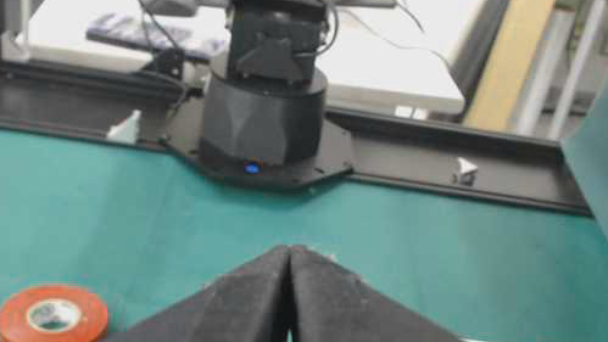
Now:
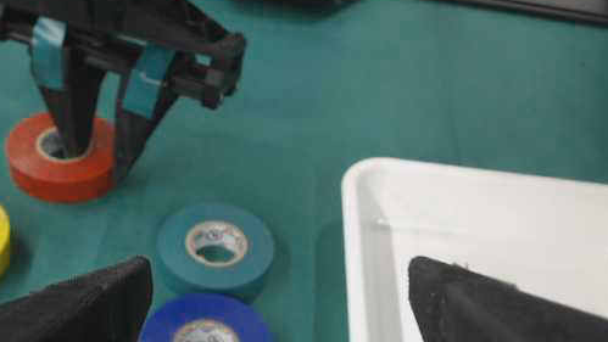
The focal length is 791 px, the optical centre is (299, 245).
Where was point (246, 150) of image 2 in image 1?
hidden
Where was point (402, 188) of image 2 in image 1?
out of view
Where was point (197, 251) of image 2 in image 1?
out of view
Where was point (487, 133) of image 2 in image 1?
[454, 306]
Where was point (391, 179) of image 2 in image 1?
out of view
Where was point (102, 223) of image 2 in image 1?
out of view
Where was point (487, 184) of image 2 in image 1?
out of view
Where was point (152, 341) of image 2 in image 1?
out of view
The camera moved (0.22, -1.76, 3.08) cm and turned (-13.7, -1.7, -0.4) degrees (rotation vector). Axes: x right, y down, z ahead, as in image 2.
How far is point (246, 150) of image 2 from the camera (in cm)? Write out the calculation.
Same point in image 1: hidden, so can't triangulate
Estimated depth ≈ 56.0 cm
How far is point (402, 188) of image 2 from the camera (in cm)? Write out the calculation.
Same point in image 1: out of view, so can't triangulate
Estimated depth ≈ 50.7 cm
